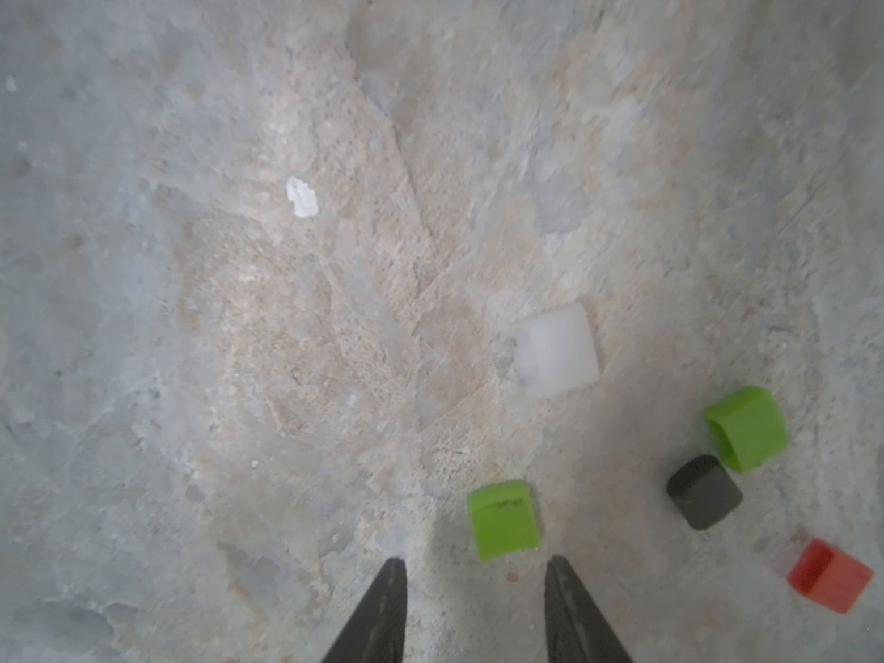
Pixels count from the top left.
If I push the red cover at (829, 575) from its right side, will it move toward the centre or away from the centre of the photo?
toward the centre

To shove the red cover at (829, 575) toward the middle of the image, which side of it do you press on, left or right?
right

